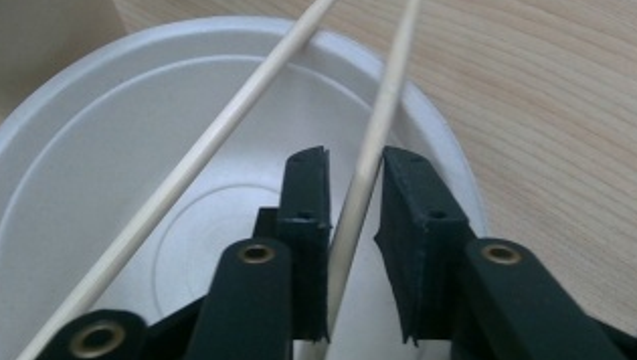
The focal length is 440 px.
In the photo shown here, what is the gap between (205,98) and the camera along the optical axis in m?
0.143

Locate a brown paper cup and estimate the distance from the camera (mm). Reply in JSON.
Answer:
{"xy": [1, 15], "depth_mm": 106}

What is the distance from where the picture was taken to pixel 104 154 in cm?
13.9

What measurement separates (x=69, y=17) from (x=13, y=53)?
1.8 centimetres

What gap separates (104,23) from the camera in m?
0.144

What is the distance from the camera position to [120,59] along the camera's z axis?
5.07 inches

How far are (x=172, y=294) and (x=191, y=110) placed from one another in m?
0.062

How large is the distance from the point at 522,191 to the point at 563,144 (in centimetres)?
2.6

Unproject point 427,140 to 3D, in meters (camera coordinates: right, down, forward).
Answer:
(0.025, -0.009, 0.101)

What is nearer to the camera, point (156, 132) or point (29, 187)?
point (29, 187)

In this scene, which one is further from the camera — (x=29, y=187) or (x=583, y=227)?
(x=583, y=227)

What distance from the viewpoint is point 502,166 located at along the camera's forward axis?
161mm

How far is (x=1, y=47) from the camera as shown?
114 millimetres

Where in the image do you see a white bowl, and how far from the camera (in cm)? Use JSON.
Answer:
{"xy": [21, 197], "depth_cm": 12.2}

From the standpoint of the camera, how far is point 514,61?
0.176 meters

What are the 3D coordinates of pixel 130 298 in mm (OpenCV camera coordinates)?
(-62, 39, 147)

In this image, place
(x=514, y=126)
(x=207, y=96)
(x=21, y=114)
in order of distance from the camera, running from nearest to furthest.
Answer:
(x=21, y=114) < (x=207, y=96) < (x=514, y=126)

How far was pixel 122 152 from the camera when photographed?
0.143m

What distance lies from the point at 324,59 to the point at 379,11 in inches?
2.95
